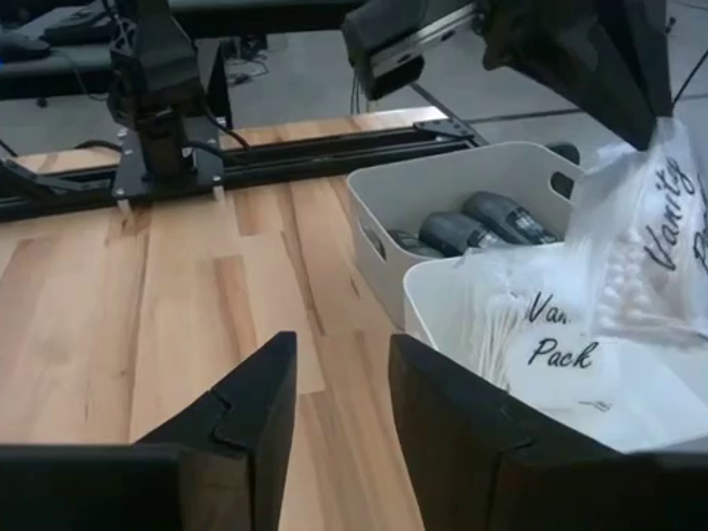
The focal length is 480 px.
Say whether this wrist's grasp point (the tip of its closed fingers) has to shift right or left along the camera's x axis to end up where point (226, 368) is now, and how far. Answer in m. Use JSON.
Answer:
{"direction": "left", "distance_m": 0.094}

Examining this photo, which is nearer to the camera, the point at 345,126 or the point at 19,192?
the point at 19,192

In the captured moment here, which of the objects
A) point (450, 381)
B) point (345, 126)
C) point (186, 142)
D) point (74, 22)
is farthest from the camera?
point (74, 22)

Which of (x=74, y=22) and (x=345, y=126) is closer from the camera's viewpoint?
(x=345, y=126)

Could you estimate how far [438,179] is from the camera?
446 mm

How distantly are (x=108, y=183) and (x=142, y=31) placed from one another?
0.175m

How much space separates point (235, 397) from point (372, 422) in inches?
10.18

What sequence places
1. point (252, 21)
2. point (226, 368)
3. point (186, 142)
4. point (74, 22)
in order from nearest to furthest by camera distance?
point (226, 368), point (186, 142), point (252, 21), point (74, 22)

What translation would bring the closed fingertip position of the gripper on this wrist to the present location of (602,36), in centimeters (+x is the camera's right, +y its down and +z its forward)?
(9.4, -10.6, 8.1)

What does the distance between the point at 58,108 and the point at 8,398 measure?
9.972ft

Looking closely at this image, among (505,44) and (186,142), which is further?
(186,142)

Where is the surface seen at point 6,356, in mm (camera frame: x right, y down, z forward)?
(-273, 71, 347)

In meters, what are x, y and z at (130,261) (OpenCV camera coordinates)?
(-0.217, -0.004, 0.445)

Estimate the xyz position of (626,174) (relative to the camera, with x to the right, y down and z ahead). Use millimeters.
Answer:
(107, -36, 200)

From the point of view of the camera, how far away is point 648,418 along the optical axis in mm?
318

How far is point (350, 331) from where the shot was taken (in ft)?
1.242

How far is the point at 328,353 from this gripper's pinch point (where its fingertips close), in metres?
0.255

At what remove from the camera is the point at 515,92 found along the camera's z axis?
3.474 metres

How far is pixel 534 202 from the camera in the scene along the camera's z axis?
461 millimetres

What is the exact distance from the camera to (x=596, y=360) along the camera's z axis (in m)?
0.294

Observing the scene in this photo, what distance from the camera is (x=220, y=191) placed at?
1.743ft

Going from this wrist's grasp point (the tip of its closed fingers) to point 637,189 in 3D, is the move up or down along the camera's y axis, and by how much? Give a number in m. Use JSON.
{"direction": "up", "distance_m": 0.048}

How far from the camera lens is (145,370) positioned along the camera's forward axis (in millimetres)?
340

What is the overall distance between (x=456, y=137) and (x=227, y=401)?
23.76 inches

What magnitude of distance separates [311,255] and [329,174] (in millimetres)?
162

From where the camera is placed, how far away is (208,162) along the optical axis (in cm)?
55.4

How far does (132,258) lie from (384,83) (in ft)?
1.096
